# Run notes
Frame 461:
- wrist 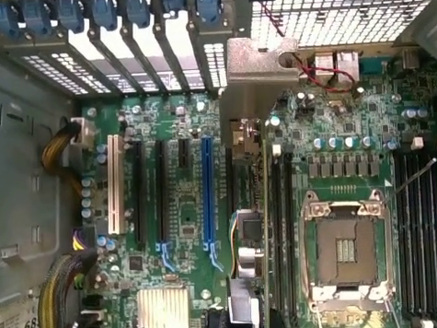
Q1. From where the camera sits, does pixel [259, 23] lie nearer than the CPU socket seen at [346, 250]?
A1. yes

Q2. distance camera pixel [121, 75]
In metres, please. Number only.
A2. 0.283

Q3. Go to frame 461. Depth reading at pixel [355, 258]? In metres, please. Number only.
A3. 0.302

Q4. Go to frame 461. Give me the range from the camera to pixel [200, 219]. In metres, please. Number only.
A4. 0.317

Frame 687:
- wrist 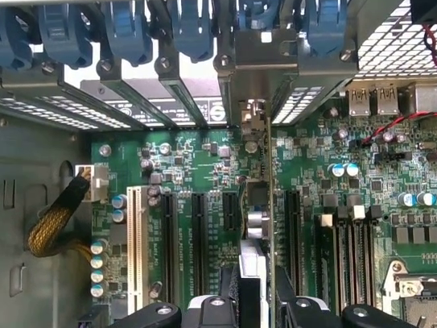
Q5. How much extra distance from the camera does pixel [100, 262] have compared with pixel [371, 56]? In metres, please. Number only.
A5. 0.064

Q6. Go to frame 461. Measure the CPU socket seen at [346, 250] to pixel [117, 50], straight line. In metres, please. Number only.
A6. 0.239

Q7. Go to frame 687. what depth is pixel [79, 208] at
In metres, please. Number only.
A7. 0.208

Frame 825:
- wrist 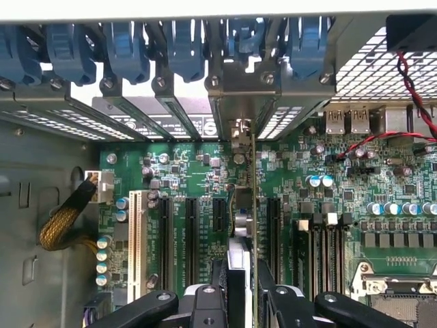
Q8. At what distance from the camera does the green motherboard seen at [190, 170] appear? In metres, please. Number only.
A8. 0.211

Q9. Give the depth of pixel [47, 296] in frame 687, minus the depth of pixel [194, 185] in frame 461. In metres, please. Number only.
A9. -0.139

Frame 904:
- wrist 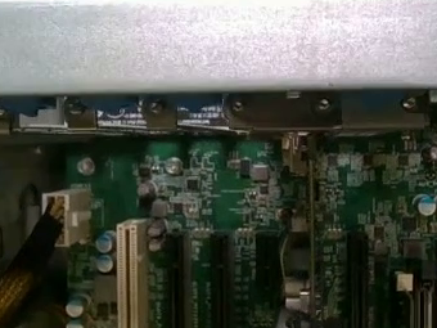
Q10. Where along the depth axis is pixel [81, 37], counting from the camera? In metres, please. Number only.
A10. 0.085

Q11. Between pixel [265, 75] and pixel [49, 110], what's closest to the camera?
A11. pixel [265, 75]

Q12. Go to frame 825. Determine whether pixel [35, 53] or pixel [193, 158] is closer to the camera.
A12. pixel [35, 53]

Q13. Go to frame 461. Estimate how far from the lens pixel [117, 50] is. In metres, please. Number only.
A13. 0.246

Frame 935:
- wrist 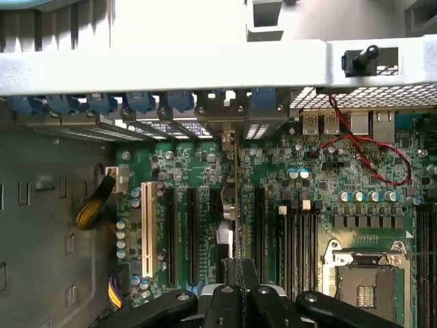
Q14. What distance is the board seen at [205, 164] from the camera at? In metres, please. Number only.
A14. 0.253

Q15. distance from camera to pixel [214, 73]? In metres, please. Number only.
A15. 0.099

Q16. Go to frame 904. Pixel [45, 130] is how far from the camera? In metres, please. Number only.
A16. 0.150

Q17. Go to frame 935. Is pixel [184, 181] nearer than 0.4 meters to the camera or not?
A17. yes

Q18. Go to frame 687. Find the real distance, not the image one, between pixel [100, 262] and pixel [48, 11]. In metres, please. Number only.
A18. 0.163

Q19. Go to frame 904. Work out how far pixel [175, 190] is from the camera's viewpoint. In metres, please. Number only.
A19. 0.241

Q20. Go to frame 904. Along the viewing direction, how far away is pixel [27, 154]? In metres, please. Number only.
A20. 0.233

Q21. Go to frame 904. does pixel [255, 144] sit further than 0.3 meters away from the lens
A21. no

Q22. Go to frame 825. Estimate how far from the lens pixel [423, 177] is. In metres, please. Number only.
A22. 0.202

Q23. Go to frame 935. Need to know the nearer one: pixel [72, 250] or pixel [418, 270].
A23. pixel [72, 250]

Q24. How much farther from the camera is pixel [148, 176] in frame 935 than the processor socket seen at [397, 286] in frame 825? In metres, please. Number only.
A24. 0.061

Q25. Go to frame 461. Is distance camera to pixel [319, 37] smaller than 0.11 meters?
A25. no

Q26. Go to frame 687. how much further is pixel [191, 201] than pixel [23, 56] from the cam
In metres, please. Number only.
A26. 0.107

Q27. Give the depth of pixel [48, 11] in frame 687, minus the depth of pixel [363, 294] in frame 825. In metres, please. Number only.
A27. -0.103

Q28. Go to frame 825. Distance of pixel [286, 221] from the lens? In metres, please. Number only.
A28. 0.205

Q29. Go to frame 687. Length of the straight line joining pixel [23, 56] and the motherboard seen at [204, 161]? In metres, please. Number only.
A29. 0.130

